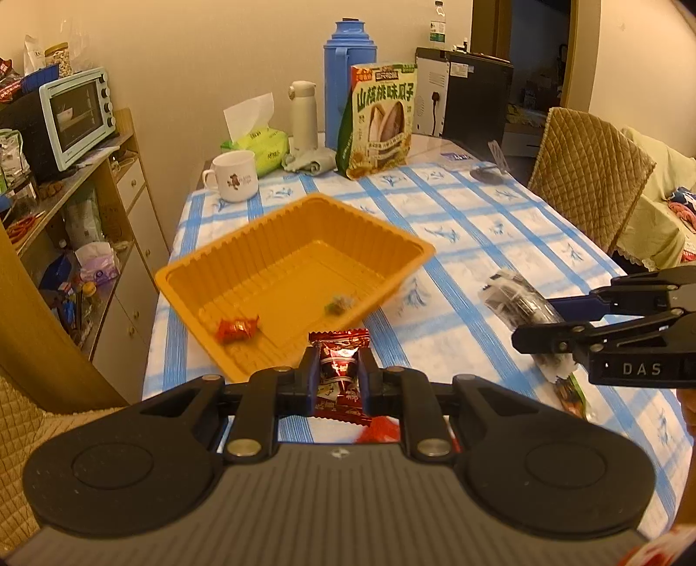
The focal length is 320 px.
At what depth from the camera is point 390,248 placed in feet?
1.37

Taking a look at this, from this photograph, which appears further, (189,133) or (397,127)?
(189,133)

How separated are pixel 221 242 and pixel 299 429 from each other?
0.24m

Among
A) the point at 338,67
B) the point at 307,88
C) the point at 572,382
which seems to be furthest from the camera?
the point at 307,88

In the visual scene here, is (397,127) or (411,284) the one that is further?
(397,127)

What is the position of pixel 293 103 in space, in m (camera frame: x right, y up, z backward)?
(-0.120, 0.446, -0.754)

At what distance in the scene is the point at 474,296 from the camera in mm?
408

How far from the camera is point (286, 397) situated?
0.09 metres

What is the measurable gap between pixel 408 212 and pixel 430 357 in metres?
0.31

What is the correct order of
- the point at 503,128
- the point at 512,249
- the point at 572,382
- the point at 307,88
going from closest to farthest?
the point at 572,382 < the point at 512,249 < the point at 307,88 < the point at 503,128

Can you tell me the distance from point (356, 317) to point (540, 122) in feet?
13.35

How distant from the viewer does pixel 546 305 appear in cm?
18.7

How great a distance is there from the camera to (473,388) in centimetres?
8.4

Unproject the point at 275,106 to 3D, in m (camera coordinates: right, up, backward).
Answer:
(-0.260, 0.686, -1.175)

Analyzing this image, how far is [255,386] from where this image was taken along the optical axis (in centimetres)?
8.8

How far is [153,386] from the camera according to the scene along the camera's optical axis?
0.30 metres

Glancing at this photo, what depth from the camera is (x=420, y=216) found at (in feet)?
1.85

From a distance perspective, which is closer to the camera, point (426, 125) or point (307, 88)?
point (307, 88)

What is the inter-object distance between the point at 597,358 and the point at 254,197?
2.022 feet

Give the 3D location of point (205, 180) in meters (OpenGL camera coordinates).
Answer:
(-0.255, 0.181, -0.566)

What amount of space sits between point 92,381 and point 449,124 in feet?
4.71

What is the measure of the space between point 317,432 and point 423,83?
4.317ft

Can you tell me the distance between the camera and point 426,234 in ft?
1.70
